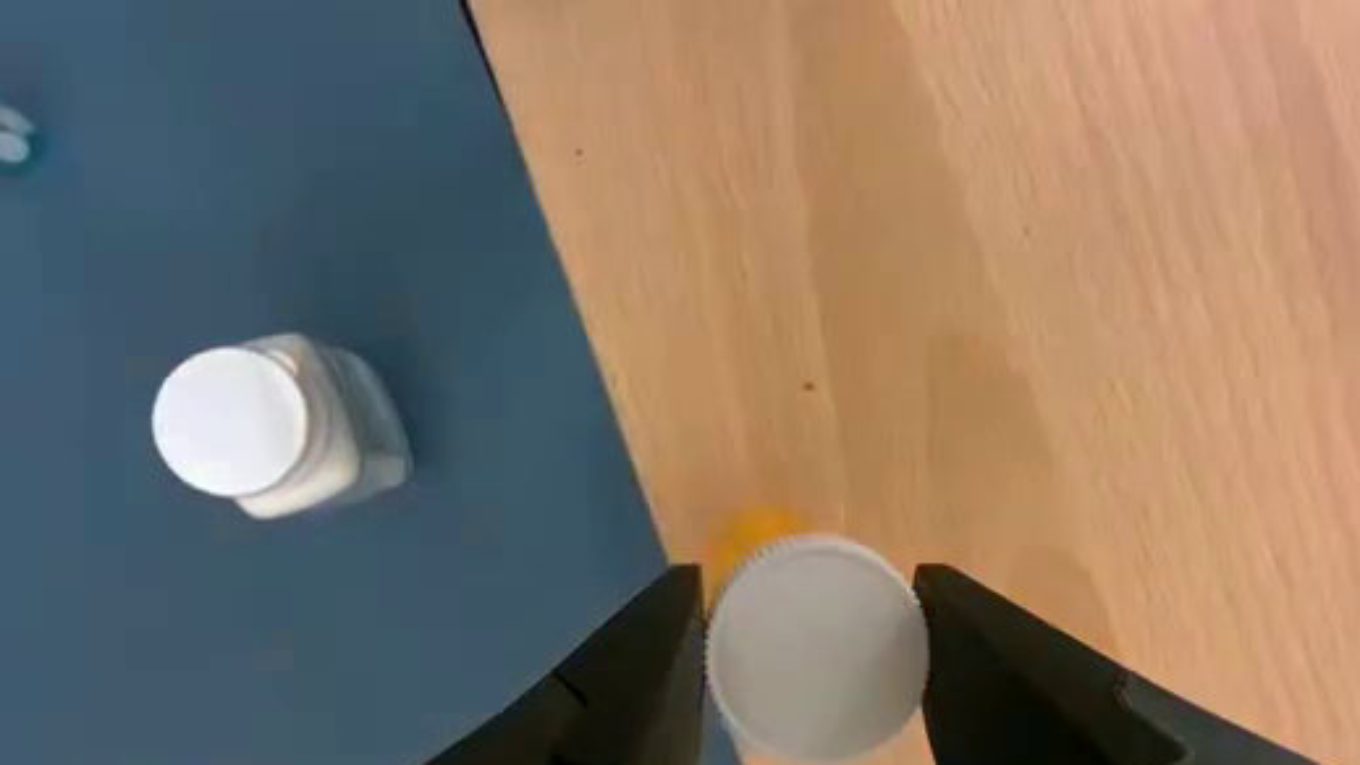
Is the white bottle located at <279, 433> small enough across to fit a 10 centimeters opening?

Yes.

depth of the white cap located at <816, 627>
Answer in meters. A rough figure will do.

I'd say 0.09 meters.

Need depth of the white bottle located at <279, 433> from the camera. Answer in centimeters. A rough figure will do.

22 centimeters, roughly.

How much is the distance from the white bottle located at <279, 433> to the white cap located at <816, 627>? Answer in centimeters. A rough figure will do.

The distance is about 18 centimeters.

